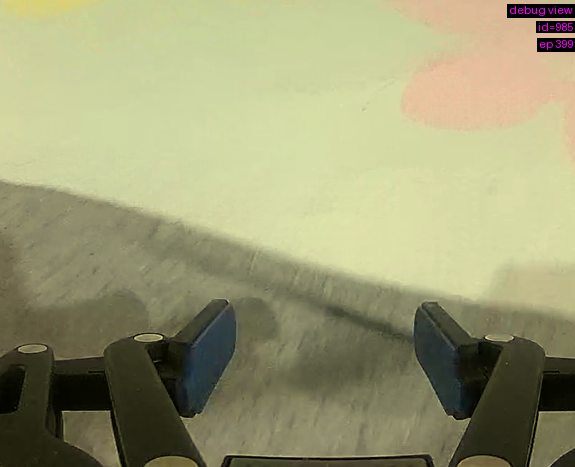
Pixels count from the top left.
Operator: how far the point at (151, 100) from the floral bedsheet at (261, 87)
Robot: 2.5 in or so.
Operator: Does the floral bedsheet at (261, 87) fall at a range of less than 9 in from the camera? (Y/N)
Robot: N
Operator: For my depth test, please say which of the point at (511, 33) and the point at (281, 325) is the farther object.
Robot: Farther: the point at (511, 33)
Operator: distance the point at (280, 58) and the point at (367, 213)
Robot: roughly 4.6 in
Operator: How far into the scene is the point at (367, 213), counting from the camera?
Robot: 10.1 in from the camera.
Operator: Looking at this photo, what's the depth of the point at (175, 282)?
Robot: Close to 8.7 in.
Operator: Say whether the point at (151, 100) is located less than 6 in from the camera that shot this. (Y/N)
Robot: N
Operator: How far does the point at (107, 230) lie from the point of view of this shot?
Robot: Close to 9.0 in.
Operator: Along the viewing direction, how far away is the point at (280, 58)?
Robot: It's 12.1 in away.
